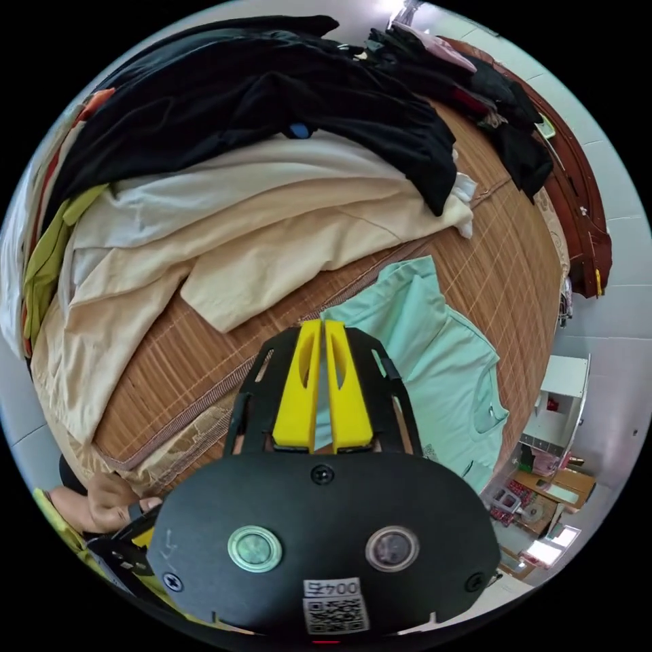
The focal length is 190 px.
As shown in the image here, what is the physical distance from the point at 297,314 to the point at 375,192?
16.4 cm

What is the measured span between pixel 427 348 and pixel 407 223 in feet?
0.515

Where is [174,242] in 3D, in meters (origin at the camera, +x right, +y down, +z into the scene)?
(-0.140, -0.080, 0.128)

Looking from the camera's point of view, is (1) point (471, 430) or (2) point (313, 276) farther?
(1) point (471, 430)

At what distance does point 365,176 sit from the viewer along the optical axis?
159 millimetres

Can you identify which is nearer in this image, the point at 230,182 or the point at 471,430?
the point at 230,182

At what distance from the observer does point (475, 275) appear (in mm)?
262

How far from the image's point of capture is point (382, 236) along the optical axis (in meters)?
0.194

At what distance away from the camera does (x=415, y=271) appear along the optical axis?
7.90 inches

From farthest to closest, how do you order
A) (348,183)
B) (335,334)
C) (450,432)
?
(450,432)
(348,183)
(335,334)

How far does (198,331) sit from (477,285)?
1.336 feet

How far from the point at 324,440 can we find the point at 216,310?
0.567ft

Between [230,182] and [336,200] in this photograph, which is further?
[336,200]

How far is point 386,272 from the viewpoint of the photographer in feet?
0.656

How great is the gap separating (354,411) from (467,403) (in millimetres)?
313

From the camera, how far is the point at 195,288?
0.487 feet

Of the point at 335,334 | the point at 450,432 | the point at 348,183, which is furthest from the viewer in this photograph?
the point at 450,432

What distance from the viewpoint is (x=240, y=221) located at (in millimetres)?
143

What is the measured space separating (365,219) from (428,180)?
106 millimetres

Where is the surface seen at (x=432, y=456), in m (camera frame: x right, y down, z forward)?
(0.175, 0.210, 0.246)

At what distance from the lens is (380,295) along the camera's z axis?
186mm

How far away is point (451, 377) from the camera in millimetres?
242

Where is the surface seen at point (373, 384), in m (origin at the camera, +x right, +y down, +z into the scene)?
(0.019, 0.023, 0.077)
